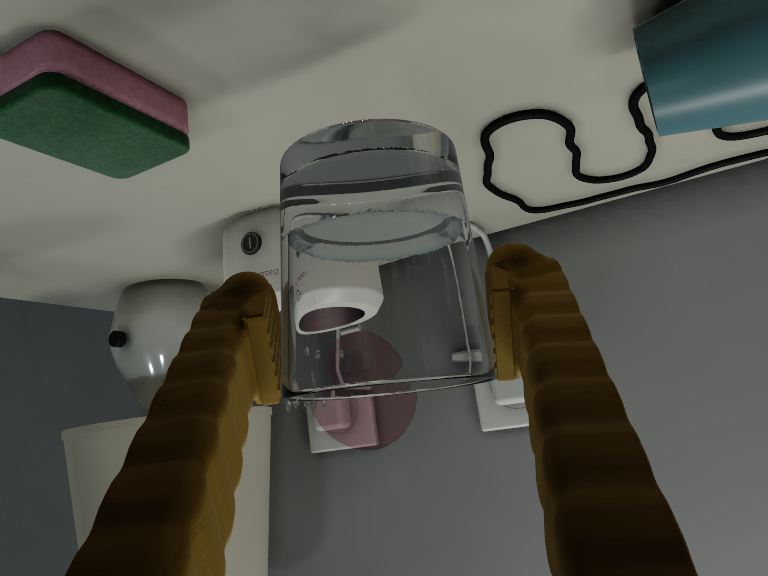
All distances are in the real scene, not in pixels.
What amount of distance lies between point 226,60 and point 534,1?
14.4cm

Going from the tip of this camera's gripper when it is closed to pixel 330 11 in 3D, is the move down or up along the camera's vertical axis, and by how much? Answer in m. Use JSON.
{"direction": "up", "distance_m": 0.129}

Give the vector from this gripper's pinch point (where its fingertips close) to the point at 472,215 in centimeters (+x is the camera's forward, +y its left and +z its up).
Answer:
(32.3, -8.1, 7.5)

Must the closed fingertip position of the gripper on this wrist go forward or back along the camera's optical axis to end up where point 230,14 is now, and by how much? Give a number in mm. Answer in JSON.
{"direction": "forward", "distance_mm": 25}

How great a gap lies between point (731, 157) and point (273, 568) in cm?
61.6

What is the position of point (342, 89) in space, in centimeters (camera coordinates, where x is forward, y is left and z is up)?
(32.6, 2.2, 10.6)

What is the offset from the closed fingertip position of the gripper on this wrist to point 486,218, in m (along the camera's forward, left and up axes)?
(0.337, -0.096, 0.074)

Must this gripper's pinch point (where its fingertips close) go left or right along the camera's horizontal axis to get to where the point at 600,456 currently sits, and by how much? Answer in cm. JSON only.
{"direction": "right", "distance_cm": 3.8}

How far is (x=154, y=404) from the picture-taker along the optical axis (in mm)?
147

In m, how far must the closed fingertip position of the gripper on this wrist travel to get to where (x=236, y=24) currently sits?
0.142

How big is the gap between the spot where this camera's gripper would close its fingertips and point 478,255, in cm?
40.7

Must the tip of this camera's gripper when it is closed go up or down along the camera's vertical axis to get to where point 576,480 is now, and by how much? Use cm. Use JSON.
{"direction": "down", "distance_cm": 2.3}

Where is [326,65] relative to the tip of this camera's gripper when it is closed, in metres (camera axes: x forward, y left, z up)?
(0.069, 0.028, 0.119)

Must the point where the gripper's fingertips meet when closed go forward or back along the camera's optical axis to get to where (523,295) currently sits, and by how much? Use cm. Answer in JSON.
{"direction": "back", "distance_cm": 3.8}

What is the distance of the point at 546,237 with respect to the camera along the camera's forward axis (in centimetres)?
59.7

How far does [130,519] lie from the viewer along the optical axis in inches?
4.18

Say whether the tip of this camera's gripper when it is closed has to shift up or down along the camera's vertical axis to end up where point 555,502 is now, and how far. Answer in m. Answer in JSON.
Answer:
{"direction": "down", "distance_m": 0.027}

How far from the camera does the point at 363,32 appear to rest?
28.2cm

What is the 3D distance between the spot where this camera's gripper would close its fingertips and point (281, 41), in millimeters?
139

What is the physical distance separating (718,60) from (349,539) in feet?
1.849
